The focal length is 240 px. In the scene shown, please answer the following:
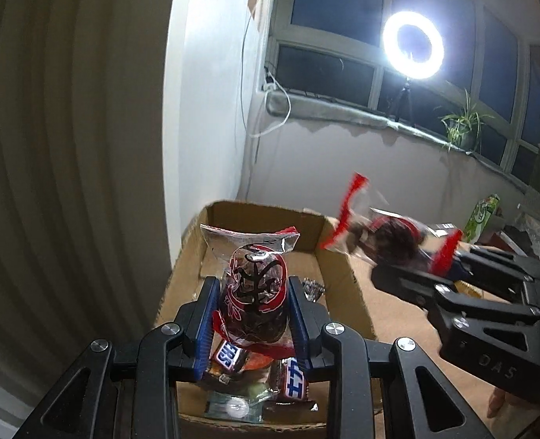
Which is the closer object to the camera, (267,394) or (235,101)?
(267,394)

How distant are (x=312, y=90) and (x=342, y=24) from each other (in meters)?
0.514

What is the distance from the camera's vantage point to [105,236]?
18.2 centimetres

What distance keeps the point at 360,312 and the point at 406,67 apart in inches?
35.91

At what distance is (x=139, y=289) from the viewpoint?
0.703 ft

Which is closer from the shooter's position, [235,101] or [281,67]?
[235,101]

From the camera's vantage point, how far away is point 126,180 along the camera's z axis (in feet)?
0.496

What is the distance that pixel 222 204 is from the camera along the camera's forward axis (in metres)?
0.310

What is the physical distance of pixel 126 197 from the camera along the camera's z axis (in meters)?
0.159

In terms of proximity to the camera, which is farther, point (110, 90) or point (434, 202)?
point (434, 202)

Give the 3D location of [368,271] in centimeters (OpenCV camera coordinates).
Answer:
(14.3, 7.5, 32.2)

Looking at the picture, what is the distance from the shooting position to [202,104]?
0.771 feet

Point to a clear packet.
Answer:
(252,298)

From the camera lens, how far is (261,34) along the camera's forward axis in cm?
59.0

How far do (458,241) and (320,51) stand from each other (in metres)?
1.537

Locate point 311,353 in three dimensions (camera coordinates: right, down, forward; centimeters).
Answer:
(1.3, 4.1, 6.5)

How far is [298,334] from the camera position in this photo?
0.074 meters

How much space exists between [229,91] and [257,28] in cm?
36.1
